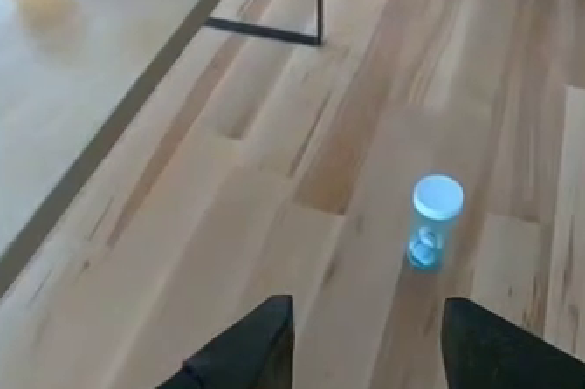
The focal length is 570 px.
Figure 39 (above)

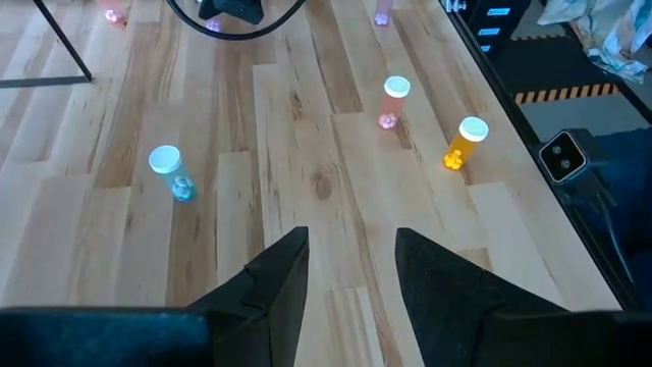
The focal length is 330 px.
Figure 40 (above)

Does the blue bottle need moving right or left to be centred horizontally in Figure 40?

right

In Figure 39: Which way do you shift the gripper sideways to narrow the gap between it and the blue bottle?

right

